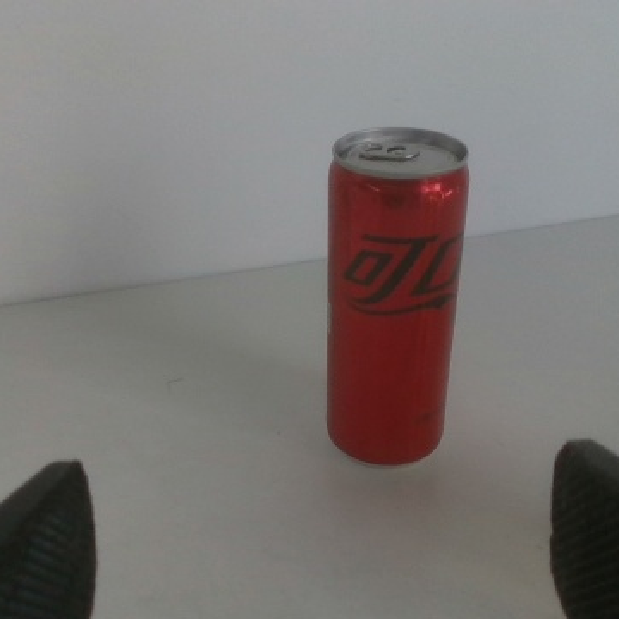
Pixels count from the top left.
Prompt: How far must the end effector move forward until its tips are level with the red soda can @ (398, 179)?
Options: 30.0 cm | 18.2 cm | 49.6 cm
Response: 18.2 cm

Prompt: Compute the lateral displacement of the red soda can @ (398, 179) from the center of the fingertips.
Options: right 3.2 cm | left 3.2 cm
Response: right 3.2 cm

